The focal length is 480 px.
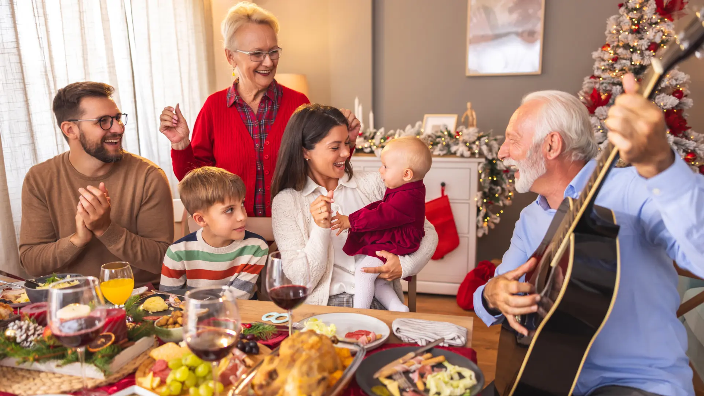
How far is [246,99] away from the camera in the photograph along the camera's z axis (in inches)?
101

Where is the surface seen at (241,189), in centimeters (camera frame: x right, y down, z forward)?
(-44, -4, 194)

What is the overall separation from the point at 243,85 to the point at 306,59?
2546 millimetres

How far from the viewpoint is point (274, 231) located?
204 cm

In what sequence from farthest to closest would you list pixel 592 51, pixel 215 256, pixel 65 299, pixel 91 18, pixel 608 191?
pixel 592 51 > pixel 91 18 > pixel 215 256 > pixel 608 191 > pixel 65 299

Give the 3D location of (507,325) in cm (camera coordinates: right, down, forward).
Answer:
(42, 35, 132)

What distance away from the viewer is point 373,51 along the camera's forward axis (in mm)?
4789

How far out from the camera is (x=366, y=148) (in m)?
4.23

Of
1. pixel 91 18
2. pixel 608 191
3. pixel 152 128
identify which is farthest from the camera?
pixel 152 128

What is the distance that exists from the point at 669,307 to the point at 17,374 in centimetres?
159

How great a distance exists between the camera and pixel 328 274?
6.57ft

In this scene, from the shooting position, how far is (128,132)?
3.30 metres

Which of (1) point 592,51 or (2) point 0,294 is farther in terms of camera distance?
(1) point 592,51

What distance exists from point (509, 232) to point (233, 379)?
4.08 meters

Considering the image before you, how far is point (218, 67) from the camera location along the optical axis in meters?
4.48

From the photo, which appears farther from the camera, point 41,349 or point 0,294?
point 0,294

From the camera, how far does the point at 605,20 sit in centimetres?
422

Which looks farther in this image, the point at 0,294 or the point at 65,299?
the point at 0,294

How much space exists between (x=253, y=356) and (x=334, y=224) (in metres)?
0.85

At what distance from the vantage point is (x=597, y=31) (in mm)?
4254

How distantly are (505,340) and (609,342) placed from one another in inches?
10.1

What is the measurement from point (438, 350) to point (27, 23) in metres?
2.58

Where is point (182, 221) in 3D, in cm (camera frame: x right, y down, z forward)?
(-96, 13, 273)
